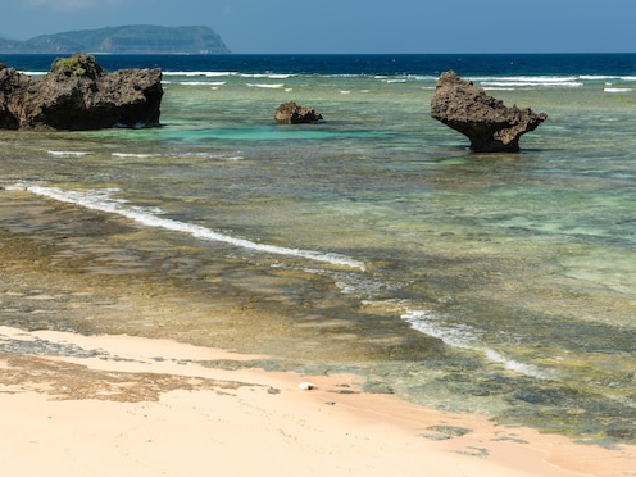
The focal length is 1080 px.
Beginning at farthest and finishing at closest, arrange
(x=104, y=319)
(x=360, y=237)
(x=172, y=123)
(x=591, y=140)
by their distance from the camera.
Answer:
(x=172, y=123) > (x=591, y=140) > (x=360, y=237) > (x=104, y=319)

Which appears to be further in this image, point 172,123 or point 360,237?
point 172,123

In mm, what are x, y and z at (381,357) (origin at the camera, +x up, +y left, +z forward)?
(-1016, -543, 9250)

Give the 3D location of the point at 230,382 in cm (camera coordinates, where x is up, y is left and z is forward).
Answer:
(-108, 66, 807)

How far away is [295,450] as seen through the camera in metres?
6.40

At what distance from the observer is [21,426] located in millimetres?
6257

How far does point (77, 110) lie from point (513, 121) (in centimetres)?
1479

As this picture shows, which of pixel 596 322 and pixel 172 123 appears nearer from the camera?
pixel 596 322

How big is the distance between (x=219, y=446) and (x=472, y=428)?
6.44ft

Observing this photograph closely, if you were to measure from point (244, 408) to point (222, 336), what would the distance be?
259 cm

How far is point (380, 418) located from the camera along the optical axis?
7.45 m

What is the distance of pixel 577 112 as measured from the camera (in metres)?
45.0

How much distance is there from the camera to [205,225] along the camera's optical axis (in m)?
16.2

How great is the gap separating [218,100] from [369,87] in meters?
19.3

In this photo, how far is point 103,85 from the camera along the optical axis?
1399 inches

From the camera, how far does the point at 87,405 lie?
22.5ft

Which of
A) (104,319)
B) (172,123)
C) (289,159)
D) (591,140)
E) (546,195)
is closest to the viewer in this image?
(104,319)

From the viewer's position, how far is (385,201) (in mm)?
18839

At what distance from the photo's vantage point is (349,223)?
53.9 ft

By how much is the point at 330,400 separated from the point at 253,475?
203 cm

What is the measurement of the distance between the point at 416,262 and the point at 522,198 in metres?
6.63

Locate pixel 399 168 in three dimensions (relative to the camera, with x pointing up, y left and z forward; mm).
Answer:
(1561, -1818, 24098)
